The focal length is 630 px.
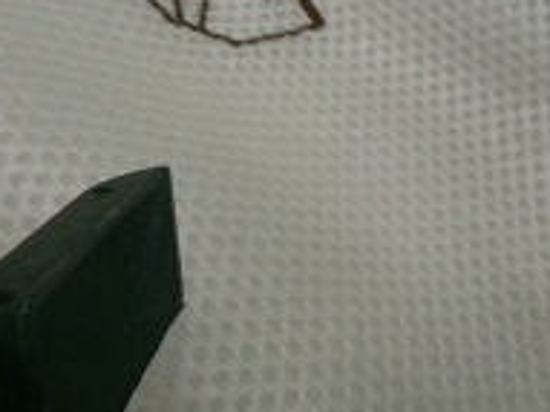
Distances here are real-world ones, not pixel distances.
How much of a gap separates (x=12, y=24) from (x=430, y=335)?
117 mm

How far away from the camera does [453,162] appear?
13.8 centimetres

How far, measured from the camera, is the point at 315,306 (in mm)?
106

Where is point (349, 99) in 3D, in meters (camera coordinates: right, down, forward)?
(0.018, -0.025, 0.145)

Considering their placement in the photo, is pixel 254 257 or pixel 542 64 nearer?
pixel 254 257

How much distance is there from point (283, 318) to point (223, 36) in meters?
0.08

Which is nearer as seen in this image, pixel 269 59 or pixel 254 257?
pixel 254 257

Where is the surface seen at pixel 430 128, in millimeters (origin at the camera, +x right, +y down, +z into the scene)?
(36, -18, 141)

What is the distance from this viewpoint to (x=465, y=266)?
129 mm

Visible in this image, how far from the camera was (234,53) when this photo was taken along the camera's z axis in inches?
5.94

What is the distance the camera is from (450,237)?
0.432 feet

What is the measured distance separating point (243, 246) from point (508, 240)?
5.7cm

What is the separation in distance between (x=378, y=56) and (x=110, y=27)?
0.06 metres

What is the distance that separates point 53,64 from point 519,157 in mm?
107

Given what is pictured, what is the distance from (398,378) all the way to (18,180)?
0.07 metres

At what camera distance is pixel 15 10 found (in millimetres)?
155

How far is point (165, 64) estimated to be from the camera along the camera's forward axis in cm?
15.0

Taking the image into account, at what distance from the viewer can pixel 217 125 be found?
5.65 inches

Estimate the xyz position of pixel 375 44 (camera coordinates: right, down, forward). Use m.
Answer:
(0.025, -0.040, 0.150)

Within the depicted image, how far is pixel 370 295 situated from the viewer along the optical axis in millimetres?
126
